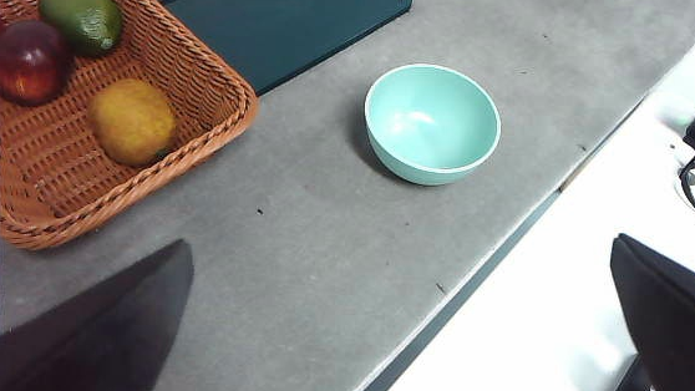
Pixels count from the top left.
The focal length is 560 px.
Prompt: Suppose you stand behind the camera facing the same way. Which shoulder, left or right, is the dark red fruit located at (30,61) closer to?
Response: Left.

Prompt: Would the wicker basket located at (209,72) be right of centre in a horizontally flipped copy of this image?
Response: Yes.

